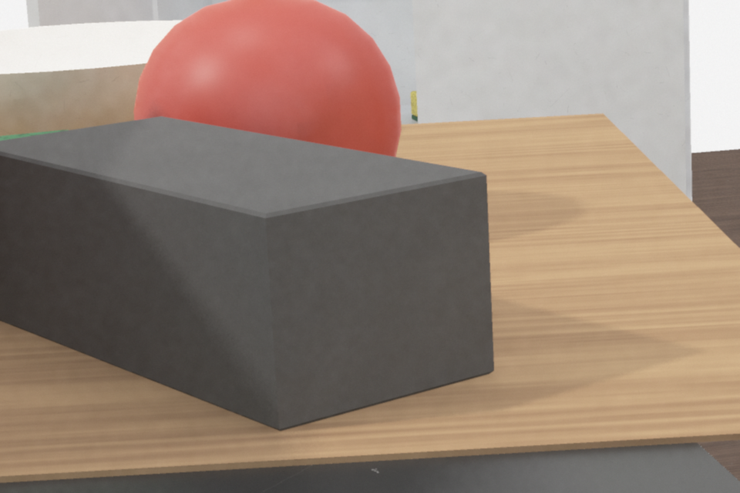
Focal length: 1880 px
Estimate the true distance between the point at (140, 435) and the box seen at (248, 264). Tell me briefly.
0.043 metres
Give the depth of the box seen at (248, 264) relative to the camera. Answer in a sentence.
I'd estimate 0.391 metres.
Which one is deeper in the image, the point at (378, 150) or the point at (140, 435)? Answer in a sentence.
I think the point at (378, 150).
Is the distance from the camera to the point at (255, 246) smaller than the distance from the camera to the point at (671, 176)? Answer yes or no.
Yes.
What's the depth of the point at (56, 143) in this frame? Tell me briefly.
Roughly 0.488 metres from the viewpoint.
i need the depth for the point at (277, 239)
Tell me briefly.
Around 0.386 metres.
